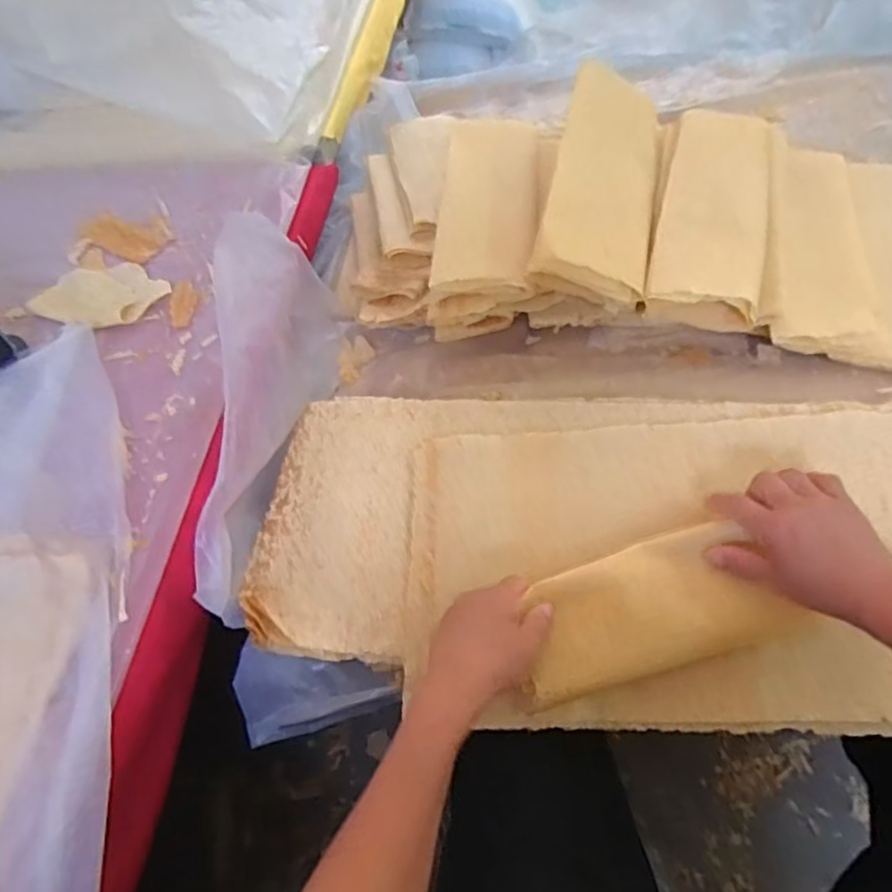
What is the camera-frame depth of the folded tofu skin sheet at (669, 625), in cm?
53.1
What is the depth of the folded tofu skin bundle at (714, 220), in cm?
69.1
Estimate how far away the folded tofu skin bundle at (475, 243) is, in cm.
74.8
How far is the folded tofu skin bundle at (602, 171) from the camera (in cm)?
68.1
